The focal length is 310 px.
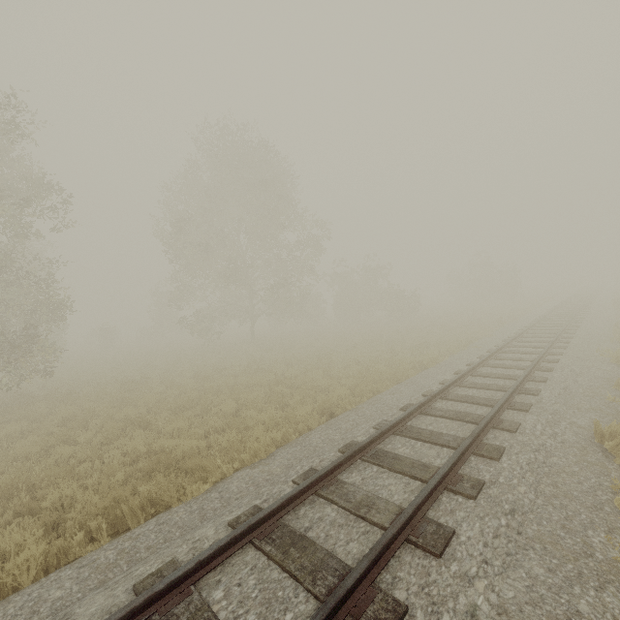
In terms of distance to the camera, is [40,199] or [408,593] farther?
[40,199]

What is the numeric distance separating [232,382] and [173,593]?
399 inches

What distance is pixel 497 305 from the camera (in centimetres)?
3444

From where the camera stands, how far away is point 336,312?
114 feet

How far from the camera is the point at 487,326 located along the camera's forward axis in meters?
21.1

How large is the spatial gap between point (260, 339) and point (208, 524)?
22.3 metres

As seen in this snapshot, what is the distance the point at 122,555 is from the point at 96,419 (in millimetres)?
7692

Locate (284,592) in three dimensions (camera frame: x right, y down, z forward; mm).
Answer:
(-274, 3014, 3309)

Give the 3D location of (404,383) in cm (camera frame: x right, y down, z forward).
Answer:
(324, 251, 1063)

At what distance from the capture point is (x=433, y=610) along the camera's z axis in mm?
2963

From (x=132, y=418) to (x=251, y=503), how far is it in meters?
7.46

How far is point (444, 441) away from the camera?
5984 mm

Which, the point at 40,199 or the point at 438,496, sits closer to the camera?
the point at 438,496

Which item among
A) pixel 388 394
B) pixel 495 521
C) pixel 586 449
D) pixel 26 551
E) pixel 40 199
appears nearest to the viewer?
pixel 495 521

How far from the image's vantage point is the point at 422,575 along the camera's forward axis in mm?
3320

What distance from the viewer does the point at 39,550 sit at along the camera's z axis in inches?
171

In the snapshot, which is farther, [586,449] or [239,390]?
[239,390]

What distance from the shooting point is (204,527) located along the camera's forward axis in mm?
4457

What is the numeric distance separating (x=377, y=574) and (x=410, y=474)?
6.48ft

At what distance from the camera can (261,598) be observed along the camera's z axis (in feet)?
10.7

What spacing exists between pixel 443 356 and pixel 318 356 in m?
6.66

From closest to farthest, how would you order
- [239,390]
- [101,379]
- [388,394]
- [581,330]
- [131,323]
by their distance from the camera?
[388,394], [239,390], [581,330], [101,379], [131,323]

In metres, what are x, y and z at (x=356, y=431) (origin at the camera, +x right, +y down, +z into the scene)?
(1.04, 2.74, 6.99)
